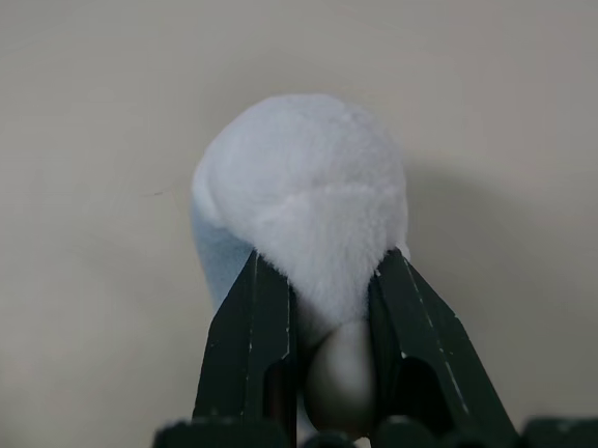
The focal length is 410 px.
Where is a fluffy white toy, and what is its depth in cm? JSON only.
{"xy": [302, 194], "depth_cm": 7.2}
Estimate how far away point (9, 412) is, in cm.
16.8
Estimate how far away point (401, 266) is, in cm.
7.3
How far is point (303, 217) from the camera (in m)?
0.07
